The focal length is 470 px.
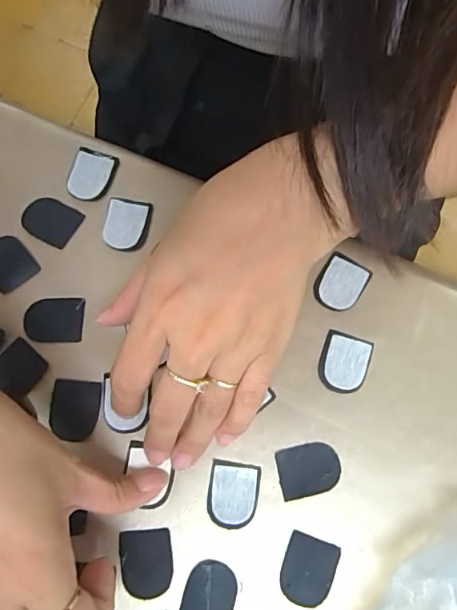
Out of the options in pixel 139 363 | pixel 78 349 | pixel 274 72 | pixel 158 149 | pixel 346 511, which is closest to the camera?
pixel 139 363

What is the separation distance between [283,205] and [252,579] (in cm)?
19.0

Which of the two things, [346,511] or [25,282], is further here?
[25,282]

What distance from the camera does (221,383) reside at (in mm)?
227

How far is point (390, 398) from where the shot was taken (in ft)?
0.850

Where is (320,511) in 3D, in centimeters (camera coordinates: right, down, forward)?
(5.0, 11.1, 24.1)

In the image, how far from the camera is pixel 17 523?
0.182 meters

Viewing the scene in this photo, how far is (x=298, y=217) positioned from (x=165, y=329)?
0.077m

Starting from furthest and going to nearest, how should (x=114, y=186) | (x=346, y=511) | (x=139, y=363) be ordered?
(x=114, y=186) → (x=346, y=511) → (x=139, y=363)

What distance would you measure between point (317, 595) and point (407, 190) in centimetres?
20.7

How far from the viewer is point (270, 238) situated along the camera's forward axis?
0.692ft

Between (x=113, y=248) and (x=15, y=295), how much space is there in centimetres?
6.4

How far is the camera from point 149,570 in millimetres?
238

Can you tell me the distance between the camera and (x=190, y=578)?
0.236 meters

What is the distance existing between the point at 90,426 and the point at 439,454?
0.197 meters

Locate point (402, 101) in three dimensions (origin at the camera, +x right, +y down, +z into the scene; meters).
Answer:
(0.069, -0.079, 0.191)

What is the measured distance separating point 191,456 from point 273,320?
0.293 ft

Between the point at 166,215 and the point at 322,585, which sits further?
the point at 166,215

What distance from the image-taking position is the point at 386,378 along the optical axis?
263 millimetres

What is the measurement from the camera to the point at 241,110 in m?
0.387

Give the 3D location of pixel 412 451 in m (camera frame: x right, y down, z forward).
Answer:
(0.103, 0.082, 0.248)

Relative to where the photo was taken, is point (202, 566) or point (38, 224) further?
point (38, 224)

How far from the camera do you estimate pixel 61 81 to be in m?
1.311
